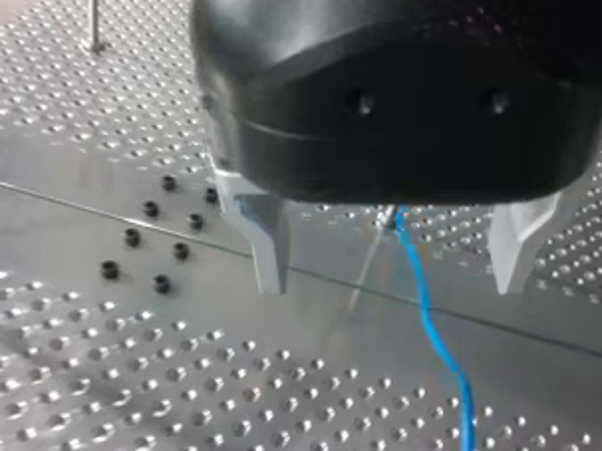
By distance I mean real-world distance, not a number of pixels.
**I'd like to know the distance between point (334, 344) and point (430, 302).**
The Euclidean distance from point (334, 344) to point (430, 302) measures 8.1 centimetres.

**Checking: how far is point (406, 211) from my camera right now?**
From the viewpoint of this photo, point (406, 211) is 46.4 centimetres away.

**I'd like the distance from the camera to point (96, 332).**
Point (96, 332) lies at roughly 32.8 centimetres from the camera.

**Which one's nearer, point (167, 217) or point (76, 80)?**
Between point (167, 217) and point (76, 80), the lens is nearest to point (167, 217).

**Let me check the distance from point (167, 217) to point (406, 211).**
In the real scene, point (167, 217) and point (406, 211) are separated by 17.9 centimetres, point to point.

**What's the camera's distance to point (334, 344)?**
The picture puts point (334, 344) at a depth of 35.2 centimetres.

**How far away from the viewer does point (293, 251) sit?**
The picture puts point (293, 251) at a depth of 40.5 centimetres.

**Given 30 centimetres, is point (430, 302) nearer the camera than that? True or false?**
False

